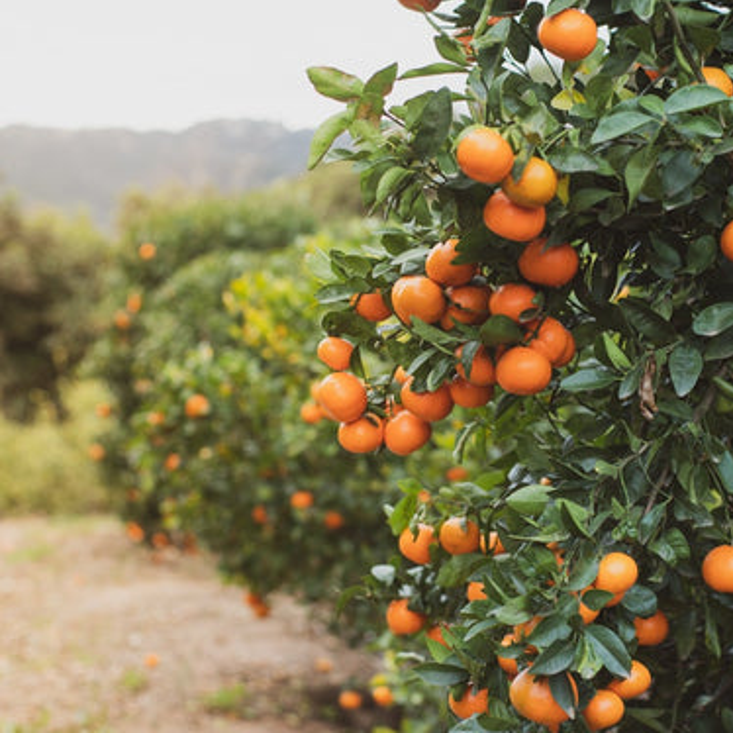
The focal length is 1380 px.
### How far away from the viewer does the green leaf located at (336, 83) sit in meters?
1.54

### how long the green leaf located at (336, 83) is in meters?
0.06

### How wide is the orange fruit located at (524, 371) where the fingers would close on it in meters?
0.06

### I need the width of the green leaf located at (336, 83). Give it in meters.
0.03

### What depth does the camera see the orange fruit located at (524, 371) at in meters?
1.57

